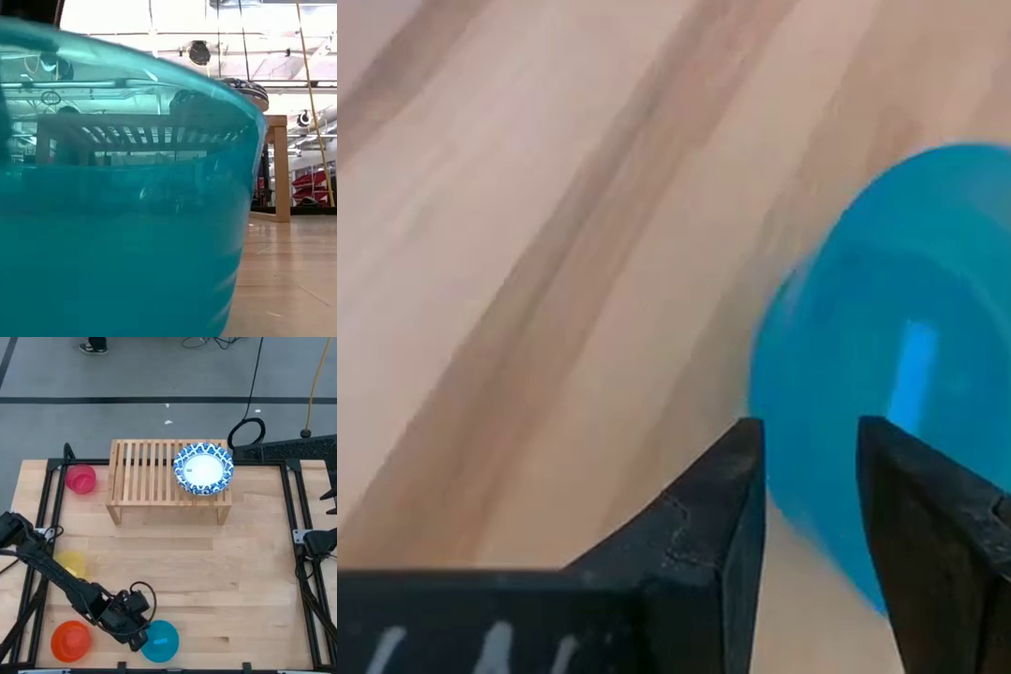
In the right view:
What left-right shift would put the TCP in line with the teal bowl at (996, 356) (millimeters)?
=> 64 millimeters right
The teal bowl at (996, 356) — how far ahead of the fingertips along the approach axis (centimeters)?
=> 7.9 centimeters
